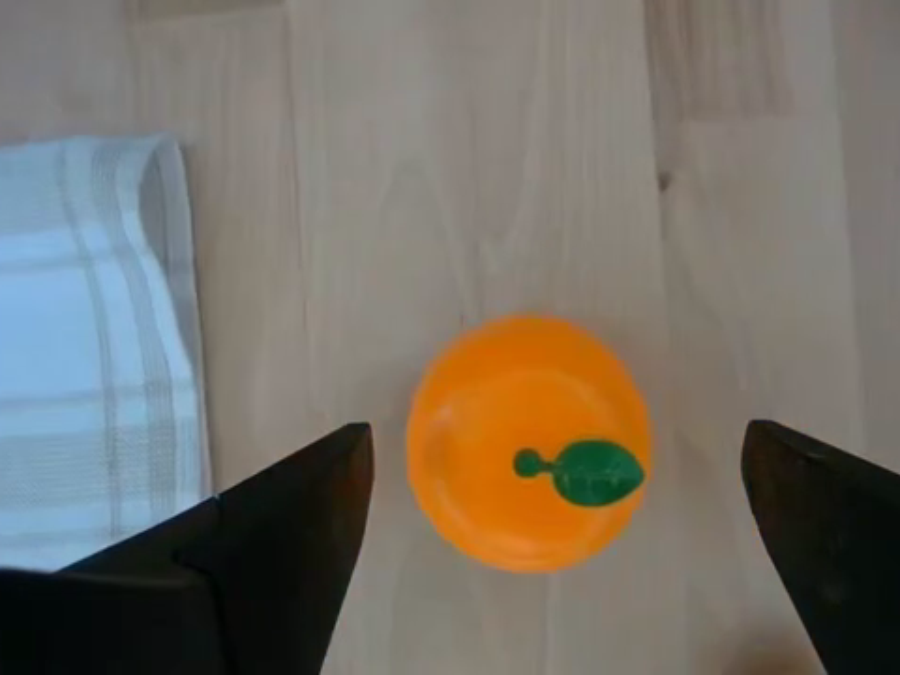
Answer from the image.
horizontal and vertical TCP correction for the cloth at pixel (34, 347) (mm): left 126; up 2
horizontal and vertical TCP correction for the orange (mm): left 3; up 2
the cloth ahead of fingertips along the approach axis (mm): 47
